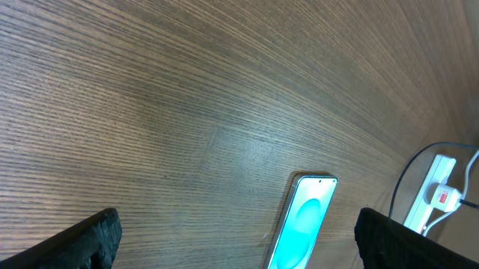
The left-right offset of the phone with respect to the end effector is 7.7 cm to the right.
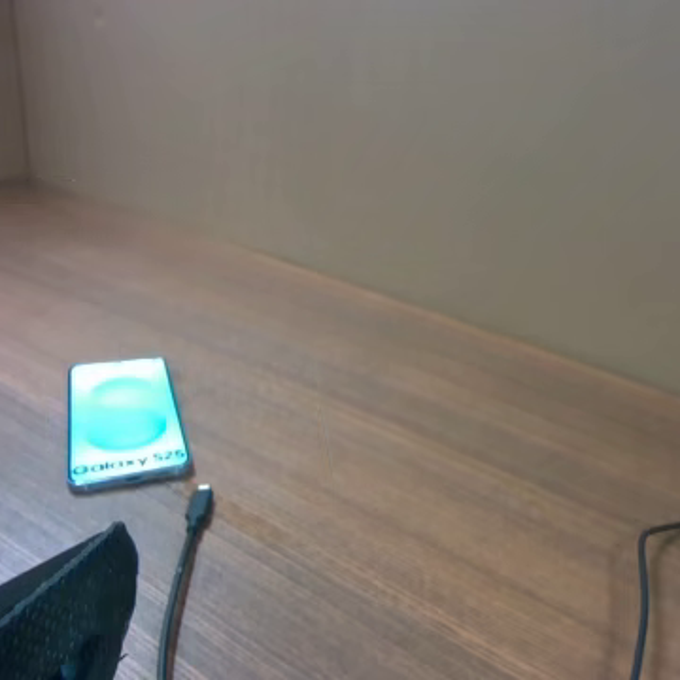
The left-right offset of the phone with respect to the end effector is 19.4 cm to the left.
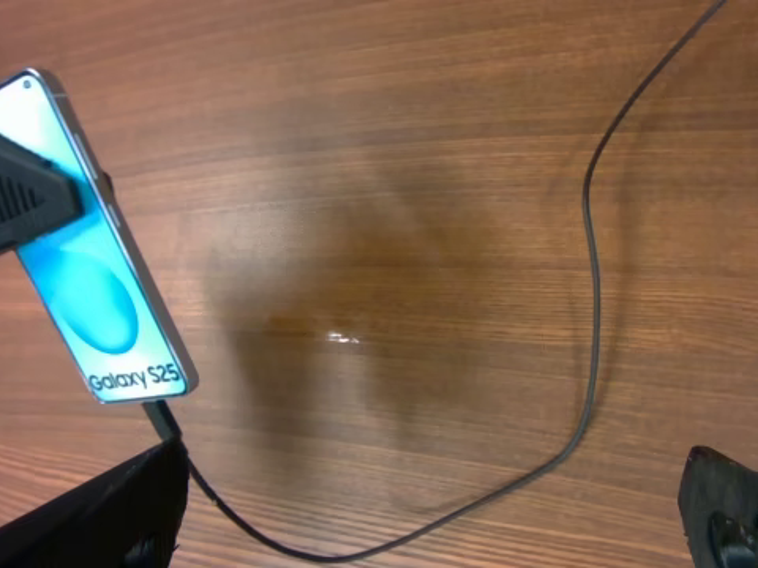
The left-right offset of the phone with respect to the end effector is 15.4 cm to the left.
